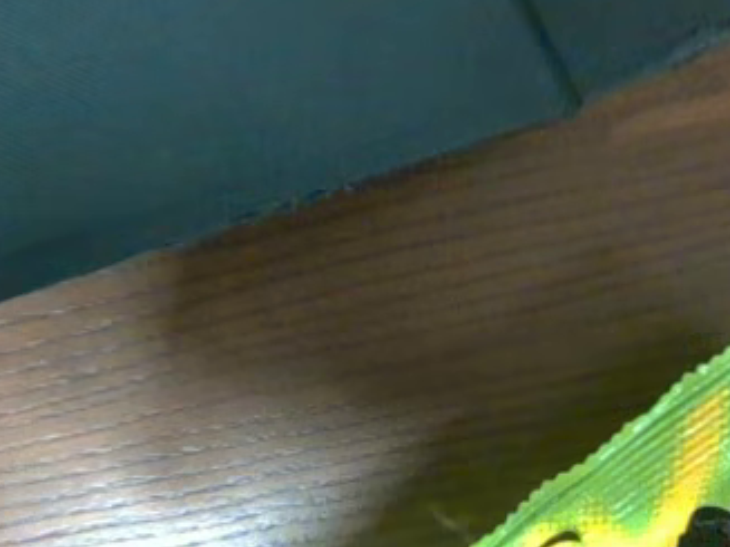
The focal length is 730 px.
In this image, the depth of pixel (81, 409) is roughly 15 centimeters.
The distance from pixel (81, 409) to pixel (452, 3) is 12 centimeters.
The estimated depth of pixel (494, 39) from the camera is 15 centimeters.
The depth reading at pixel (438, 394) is 15 centimeters.
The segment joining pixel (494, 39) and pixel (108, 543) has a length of 13 centimeters.
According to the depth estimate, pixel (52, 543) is 15 centimeters from the camera.
